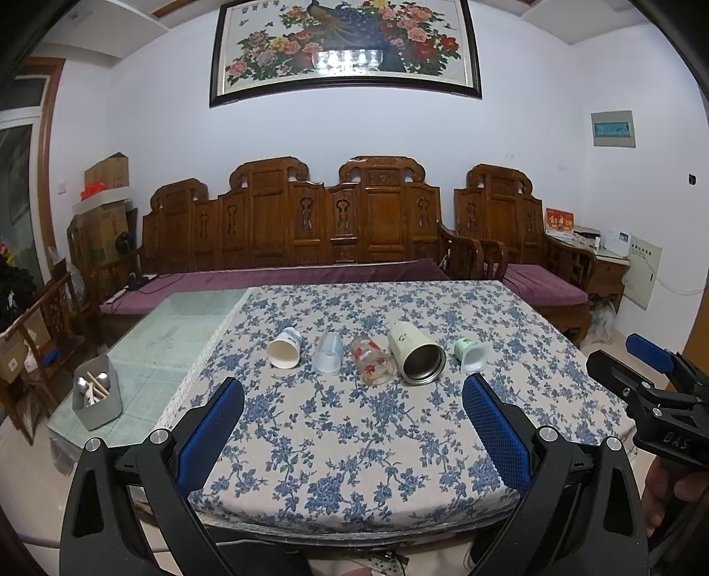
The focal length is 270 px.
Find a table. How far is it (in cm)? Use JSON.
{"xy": [355, 442], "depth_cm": 38.6}
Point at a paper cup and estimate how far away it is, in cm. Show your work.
Location: (284, 348)
Edges: (275, 337), (298, 363)
Apparent span = √((298 - 275)² + (363 - 337)²) = 35 px
Actual span ≈ 7.2 cm
Distance = focal length × actual span / apparent span = 270 × 7.2 / 35 = 55.5 cm
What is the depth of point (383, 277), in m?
1.37
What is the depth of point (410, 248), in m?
1.60
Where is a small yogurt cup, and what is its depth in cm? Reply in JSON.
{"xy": [471, 352], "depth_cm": 52.5}
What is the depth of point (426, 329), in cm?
68.9
